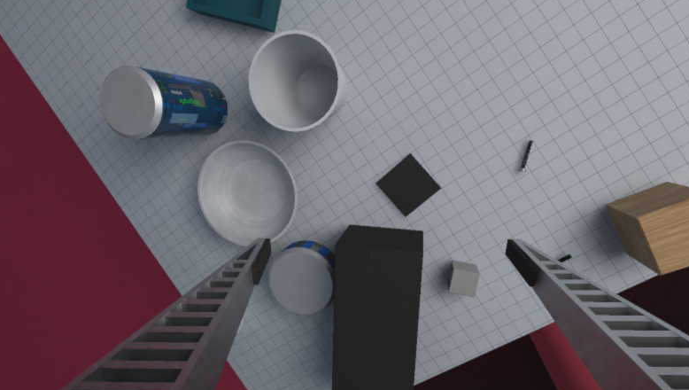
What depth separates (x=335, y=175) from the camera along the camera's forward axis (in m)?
0.426

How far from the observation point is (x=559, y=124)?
366mm

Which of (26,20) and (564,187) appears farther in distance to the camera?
(26,20)

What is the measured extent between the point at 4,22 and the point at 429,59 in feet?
1.840

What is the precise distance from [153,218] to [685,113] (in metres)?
0.611

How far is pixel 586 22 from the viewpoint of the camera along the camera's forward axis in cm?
34.4

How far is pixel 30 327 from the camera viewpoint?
59.37 inches

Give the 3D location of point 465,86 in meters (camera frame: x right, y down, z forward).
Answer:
(0.127, -0.114, 0.378)

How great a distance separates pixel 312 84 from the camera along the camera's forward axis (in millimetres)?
407

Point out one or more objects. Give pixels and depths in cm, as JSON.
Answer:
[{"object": "box", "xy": [376, 311], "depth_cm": 36.7}, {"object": "tile", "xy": [408, 185], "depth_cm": 40.6}, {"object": "cube", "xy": [463, 278], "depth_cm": 38.9}, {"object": "can", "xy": [303, 277], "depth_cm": 42.1}, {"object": "cup", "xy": [297, 81], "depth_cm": 40.7}, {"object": "bowl", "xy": [247, 192], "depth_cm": 44.9}]

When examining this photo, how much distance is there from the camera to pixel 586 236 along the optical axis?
1.251 ft

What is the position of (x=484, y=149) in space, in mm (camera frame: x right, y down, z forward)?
(150, -49, 386)

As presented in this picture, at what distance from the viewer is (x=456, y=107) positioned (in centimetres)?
38.4

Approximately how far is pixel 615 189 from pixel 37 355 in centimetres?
206.2

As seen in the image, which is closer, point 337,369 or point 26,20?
point 337,369

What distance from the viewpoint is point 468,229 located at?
1.330 ft

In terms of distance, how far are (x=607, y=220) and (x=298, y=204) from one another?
1.101 ft
